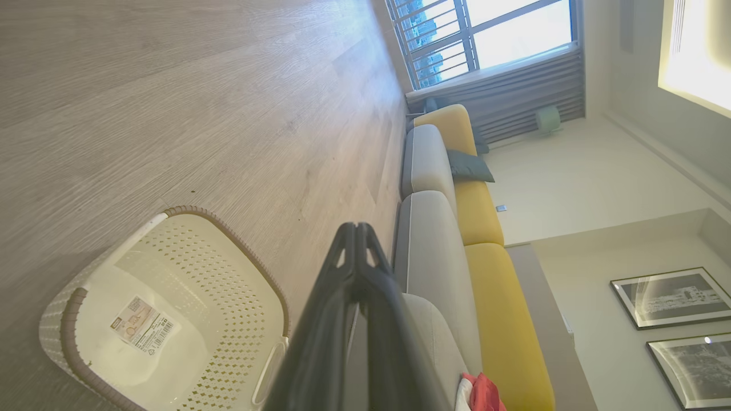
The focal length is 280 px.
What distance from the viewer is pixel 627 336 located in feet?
6.125

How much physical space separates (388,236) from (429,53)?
10.216ft

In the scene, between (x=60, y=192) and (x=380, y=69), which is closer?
(x=60, y=192)

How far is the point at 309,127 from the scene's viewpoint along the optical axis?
107.8 cm

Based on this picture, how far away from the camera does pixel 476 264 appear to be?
6.753 ft

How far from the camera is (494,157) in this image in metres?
3.702

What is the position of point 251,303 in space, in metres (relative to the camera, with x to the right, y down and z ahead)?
(-0.204, 0.196, 0.509)

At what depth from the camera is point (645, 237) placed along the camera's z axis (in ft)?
7.410

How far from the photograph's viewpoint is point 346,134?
1.439 meters

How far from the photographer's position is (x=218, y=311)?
20.30 inches

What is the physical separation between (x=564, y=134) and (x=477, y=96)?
3.956ft

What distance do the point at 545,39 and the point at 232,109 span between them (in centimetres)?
410.6

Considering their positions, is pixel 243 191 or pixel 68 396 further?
pixel 243 191

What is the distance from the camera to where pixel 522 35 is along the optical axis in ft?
11.135

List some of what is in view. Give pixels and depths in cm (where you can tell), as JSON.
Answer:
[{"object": "window", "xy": [503, 34]}, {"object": "empty basket", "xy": [217, 274], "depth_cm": 48.0}, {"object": "wood floor", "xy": [171, 85], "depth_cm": 57.3}, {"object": "grey seat", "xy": [428, 252], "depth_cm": 150.6}]

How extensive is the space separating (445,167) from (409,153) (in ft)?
1.211

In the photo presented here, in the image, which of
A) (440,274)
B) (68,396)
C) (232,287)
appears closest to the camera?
(68,396)

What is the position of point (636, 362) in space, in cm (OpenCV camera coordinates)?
(181.3, 109.4, 173.2)
